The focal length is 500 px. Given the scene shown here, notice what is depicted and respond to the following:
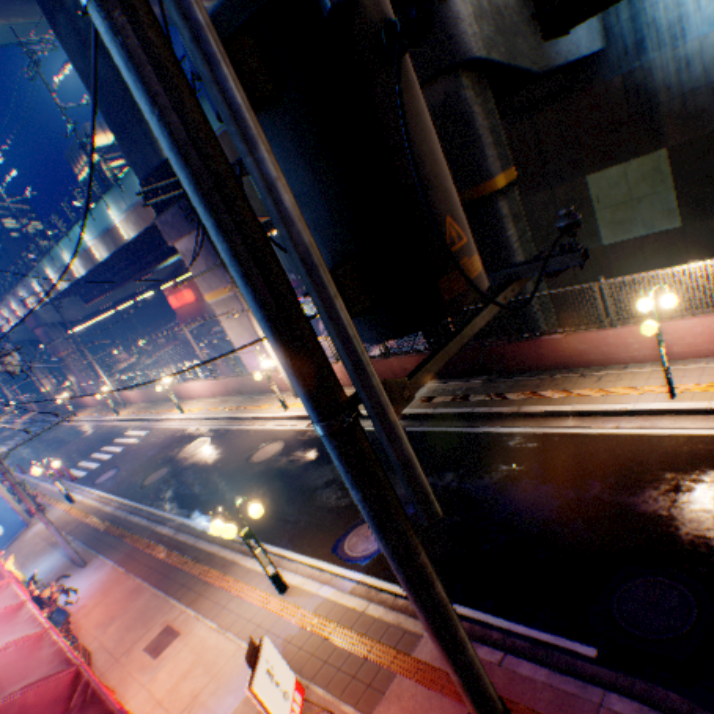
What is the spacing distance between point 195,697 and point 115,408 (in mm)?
34674

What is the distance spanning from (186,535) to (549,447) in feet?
33.9

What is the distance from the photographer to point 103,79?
891 inches

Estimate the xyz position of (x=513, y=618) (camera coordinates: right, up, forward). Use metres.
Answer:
(2.42, -4.06, 7.38)

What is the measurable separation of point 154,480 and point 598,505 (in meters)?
17.5

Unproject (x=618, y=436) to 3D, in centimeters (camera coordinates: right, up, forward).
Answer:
(548, -169, 1029)

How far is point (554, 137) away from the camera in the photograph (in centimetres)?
2154

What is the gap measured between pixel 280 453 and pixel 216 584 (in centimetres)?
629

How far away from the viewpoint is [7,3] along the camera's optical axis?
32.4m

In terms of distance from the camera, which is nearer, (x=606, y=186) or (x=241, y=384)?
(x=606, y=186)

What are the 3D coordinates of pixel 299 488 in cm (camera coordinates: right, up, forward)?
(-166, -386, 1438)

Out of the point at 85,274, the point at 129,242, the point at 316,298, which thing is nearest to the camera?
the point at 316,298

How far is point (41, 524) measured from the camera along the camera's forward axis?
69.2 ft

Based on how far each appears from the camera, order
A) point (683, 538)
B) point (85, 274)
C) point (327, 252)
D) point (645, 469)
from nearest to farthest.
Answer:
1. point (327, 252)
2. point (683, 538)
3. point (645, 469)
4. point (85, 274)

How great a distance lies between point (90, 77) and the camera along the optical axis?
23.1m

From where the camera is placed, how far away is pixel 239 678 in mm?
8390

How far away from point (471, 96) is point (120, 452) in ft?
78.7

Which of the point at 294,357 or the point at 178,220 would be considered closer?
the point at 294,357

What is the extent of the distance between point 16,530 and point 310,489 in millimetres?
14990

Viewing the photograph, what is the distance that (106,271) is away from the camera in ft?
130

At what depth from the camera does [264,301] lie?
213 cm

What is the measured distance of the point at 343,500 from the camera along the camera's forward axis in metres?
12.7
